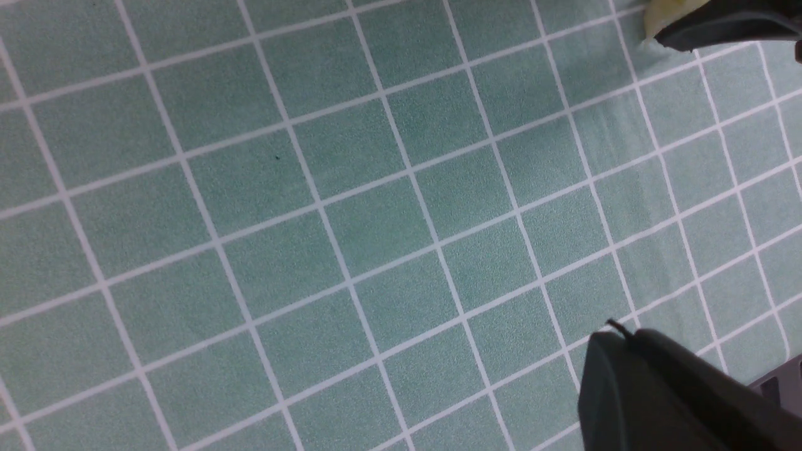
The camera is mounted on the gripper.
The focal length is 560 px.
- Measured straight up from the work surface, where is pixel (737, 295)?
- It's 0 cm up.
